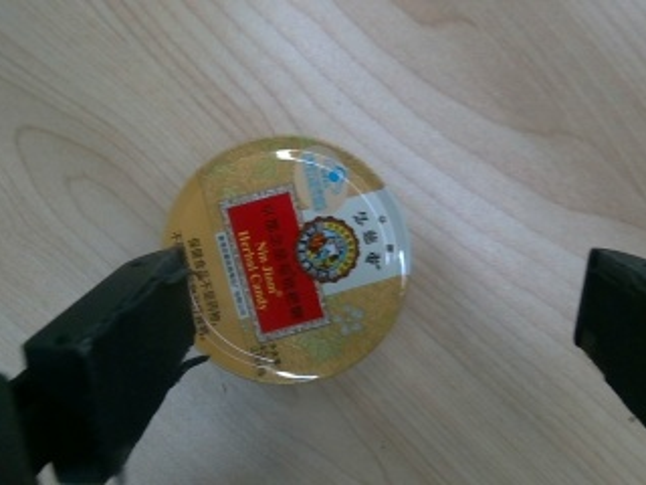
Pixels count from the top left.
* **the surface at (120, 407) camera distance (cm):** 6.8
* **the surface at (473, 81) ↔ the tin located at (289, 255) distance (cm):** 8.4
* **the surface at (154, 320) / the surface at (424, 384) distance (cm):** 9.9
